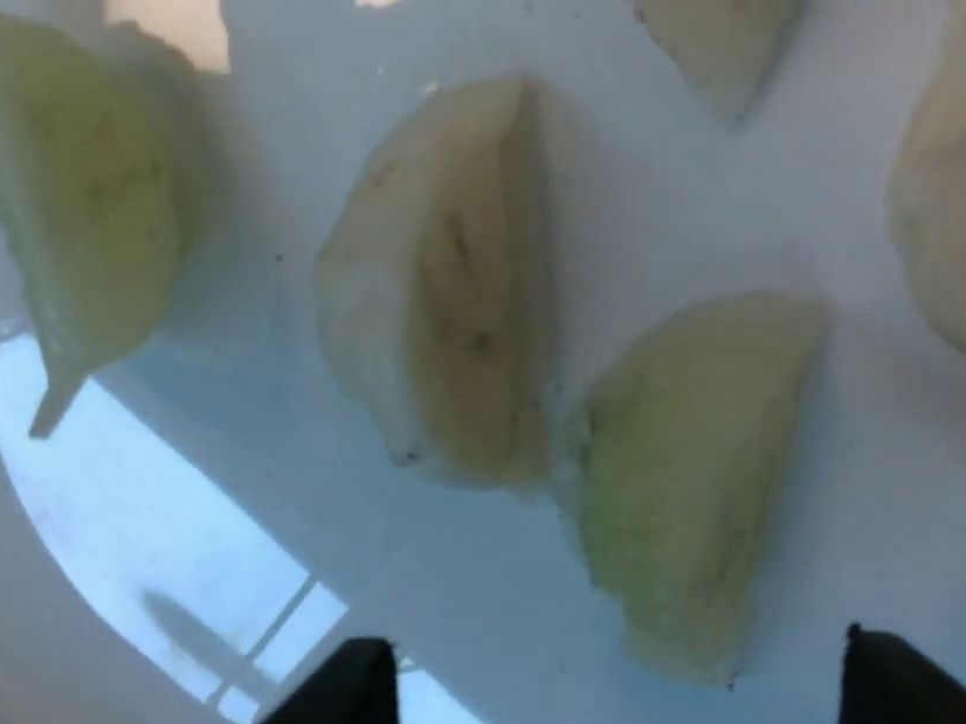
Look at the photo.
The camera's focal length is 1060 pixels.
<question>Suppose someone at the camera is told the white dumpling at pixel [429, 282] is rightward of the whitish dumpling at pixel [683, 422]. Were they told the truth? Answer in JSON.</question>
<answer>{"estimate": "no"}</answer>
<question>If the items were numbered upward starting from the bottom of the picture, which of the whitish dumpling at pixel [683, 422] or the white dumpling at pixel [429, 282] gets the smaller number? Answer in JSON.</question>
<answer>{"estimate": "the whitish dumpling"}</answer>
<question>If the box drawn around the whitish dumpling at pixel [683, 422] is expanded until it covers the white dumpling at pixel [429, 282] too, which vertical edge of the box stays where it was, the left or right one? Answer in JSON.</question>
<answer>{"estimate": "right"}</answer>
<question>Discarding the one that sits lower in the picture, which of the whitish dumpling at pixel [683, 422] or the white dumpling at pixel [429, 282] is kept? Answer in JSON.</question>
<answer>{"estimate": "the white dumpling"}</answer>
